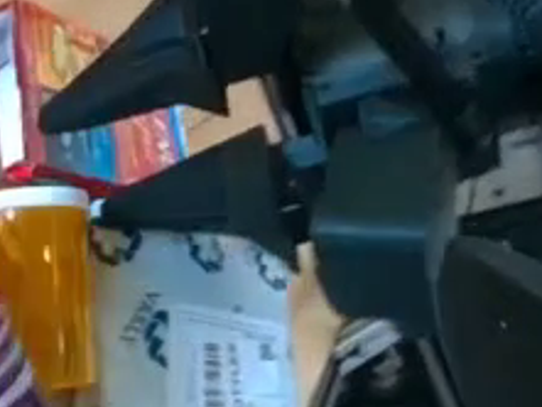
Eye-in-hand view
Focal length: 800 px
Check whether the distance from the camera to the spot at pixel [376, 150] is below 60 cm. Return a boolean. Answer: True
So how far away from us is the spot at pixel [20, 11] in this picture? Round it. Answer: Approximately 33 cm
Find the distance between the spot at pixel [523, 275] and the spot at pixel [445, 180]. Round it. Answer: Approximately 15 cm
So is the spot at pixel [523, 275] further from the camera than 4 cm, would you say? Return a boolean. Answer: True
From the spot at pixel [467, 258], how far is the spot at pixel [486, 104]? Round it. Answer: Approximately 16 cm
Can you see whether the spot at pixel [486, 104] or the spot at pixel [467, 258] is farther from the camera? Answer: The spot at pixel [486, 104]
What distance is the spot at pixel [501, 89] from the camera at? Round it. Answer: Approximately 25 cm
